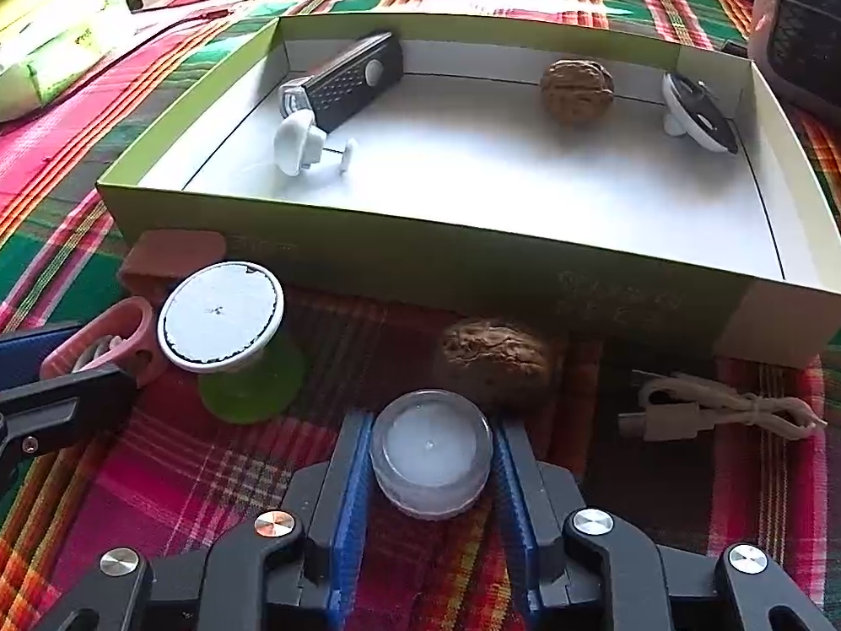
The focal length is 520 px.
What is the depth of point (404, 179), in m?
0.194
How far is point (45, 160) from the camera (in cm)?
24.2
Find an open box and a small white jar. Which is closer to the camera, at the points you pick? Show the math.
Open box: pixel (514, 269), depth ~ 13.1 cm
Small white jar: pixel (429, 452), depth ~ 10.8 cm
Depths: 10.8 < 13.1
Answer: small white jar
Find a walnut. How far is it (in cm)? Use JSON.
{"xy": [491, 363], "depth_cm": 11.7}
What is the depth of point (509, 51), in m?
0.225
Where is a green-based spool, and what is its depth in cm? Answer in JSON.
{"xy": [229, 327], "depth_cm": 11.8}
